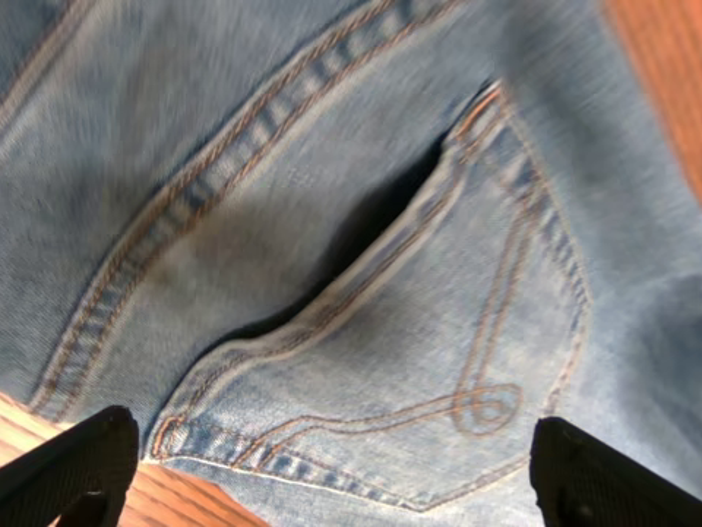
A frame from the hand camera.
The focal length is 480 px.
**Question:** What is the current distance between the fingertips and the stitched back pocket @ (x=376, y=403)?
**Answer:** approximately 119mm

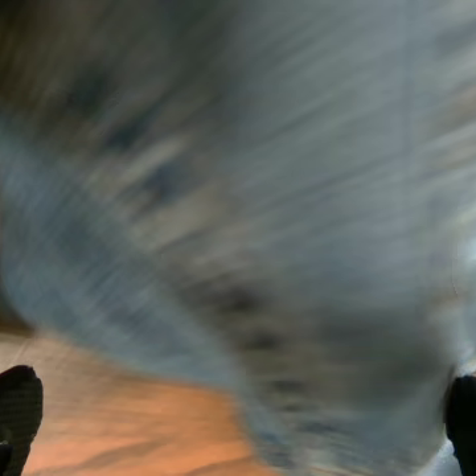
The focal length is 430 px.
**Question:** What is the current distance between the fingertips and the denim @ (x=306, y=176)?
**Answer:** approximately 53mm

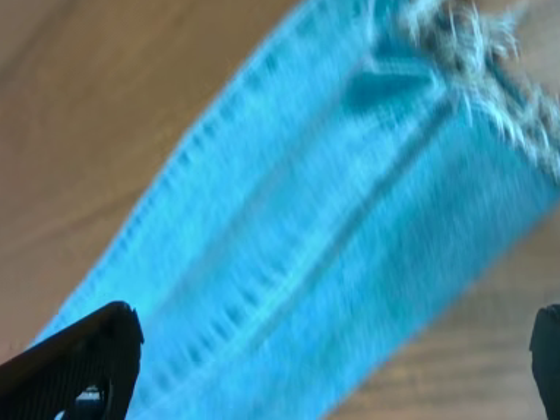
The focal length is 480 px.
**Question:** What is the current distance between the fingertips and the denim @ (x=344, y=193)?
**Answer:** approximately 114mm

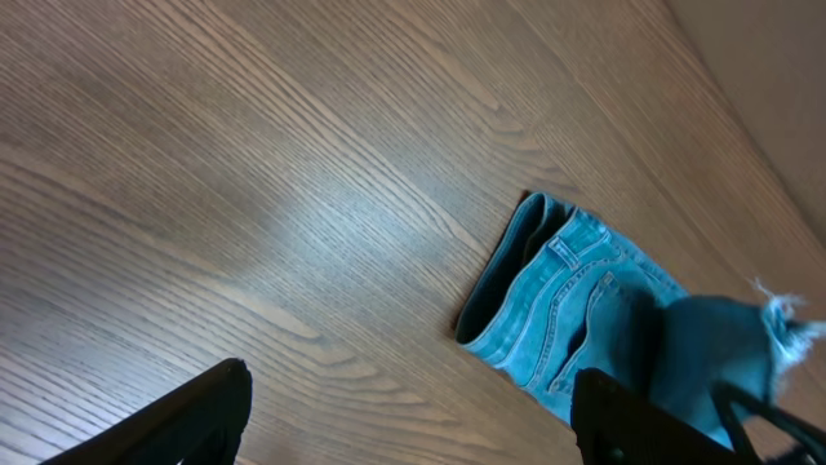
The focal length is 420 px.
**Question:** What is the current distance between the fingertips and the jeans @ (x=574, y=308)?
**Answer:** approximately 383mm

